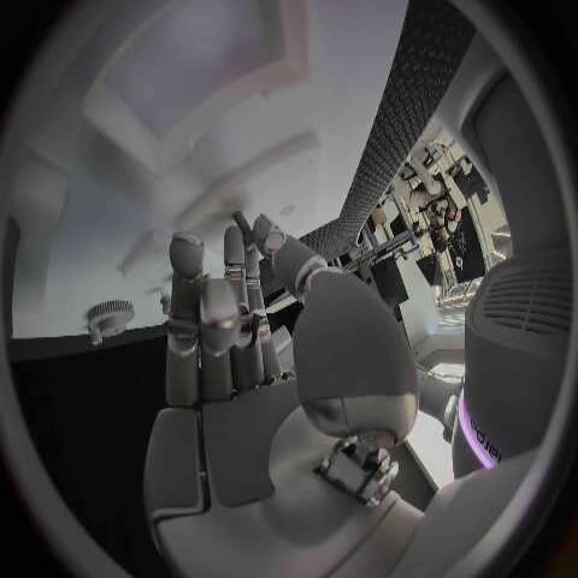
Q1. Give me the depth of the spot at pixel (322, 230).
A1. ~27.5 cm.

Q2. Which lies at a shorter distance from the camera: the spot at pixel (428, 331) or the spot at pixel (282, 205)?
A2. The spot at pixel (282, 205).

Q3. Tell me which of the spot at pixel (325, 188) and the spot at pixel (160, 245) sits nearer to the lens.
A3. The spot at pixel (160, 245).

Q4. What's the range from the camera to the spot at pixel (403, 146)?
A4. ~13.3 cm.

